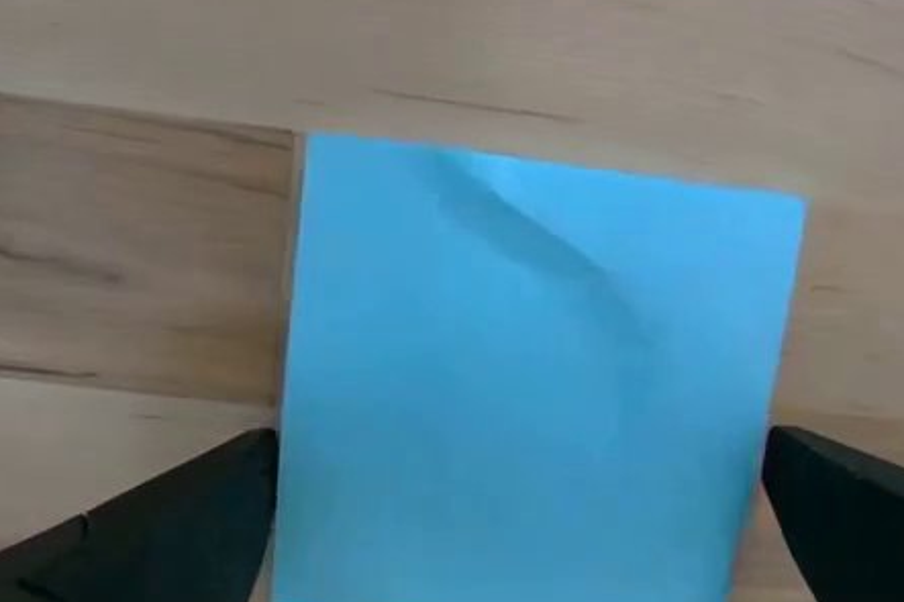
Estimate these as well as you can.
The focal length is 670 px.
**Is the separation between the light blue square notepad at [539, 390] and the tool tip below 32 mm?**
yes

